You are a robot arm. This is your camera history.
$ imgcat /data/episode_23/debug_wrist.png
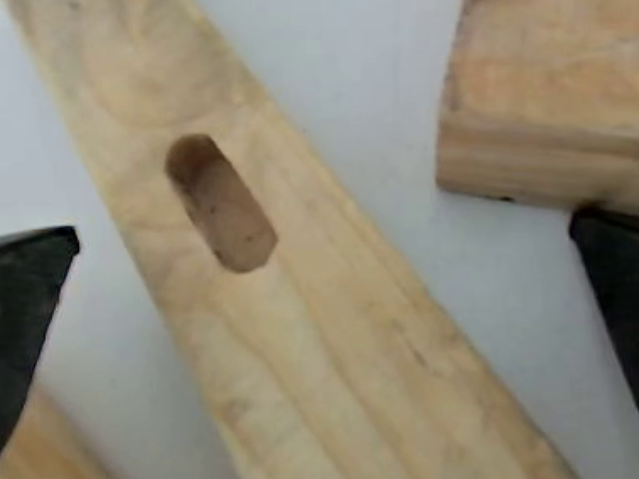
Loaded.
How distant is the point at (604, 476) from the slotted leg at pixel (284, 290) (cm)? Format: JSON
{"answer_cm": 5.9}
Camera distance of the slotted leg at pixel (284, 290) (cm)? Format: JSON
{"answer_cm": 8.4}
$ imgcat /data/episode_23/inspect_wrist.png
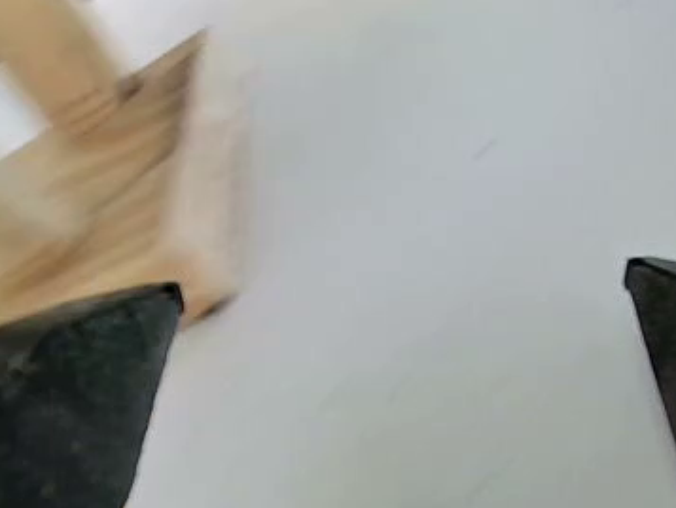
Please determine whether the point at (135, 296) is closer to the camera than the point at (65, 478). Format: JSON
{"answer": false}
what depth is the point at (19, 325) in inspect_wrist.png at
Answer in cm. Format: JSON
{"answer_cm": 7.0}
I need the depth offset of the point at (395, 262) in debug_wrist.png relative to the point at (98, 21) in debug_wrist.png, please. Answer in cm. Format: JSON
{"answer_cm": -2.2}
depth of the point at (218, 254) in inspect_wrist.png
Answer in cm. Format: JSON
{"answer_cm": 16.7}
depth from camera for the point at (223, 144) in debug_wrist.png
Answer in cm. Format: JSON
{"answer_cm": 9.1}
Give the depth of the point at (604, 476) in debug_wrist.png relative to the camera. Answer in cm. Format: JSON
{"answer_cm": 8.7}
